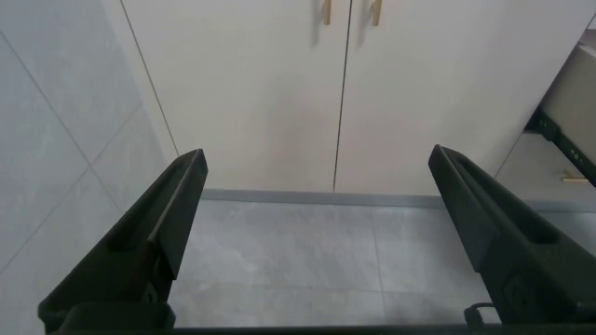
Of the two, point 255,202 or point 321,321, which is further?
point 255,202

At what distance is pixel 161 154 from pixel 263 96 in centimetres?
31.7

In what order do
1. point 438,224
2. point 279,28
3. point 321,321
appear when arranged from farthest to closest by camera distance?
1. point 438,224
2. point 321,321
3. point 279,28

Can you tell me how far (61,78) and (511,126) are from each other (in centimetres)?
89.5

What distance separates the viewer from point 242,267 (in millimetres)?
852

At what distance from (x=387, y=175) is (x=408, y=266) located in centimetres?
26.4

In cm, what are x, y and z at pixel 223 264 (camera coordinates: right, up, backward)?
(-21.0, -26.1, -85.7)

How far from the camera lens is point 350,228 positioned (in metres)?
0.927

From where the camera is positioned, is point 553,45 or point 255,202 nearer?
point 553,45

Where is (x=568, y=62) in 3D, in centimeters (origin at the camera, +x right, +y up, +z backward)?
(53.0, 21.4, -58.8)

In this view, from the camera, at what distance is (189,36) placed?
1.914 feet

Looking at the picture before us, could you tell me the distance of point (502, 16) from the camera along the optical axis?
1.768ft

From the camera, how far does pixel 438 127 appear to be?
713 millimetres

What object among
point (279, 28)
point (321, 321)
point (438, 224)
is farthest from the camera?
point (438, 224)

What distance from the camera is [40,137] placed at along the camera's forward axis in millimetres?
433

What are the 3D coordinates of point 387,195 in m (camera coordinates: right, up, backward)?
(0.280, -0.074, -0.941)

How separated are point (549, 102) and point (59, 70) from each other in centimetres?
90.8

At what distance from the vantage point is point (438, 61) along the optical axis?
601 millimetres

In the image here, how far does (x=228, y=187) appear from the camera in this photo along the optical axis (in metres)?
0.878

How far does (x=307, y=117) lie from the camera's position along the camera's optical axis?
707 mm

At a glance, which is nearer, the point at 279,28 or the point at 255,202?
the point at 279,28

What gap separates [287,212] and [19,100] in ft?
2.278

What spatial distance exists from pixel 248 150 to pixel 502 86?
0.589m
